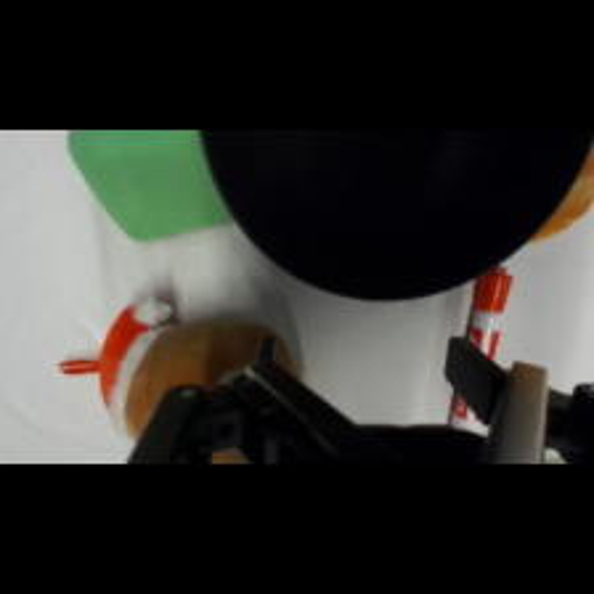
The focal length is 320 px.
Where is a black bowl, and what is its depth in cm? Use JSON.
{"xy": [383, 216], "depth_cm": 21.0}
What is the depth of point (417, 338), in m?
0.236
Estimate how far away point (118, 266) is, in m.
0.221
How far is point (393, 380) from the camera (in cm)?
24.4
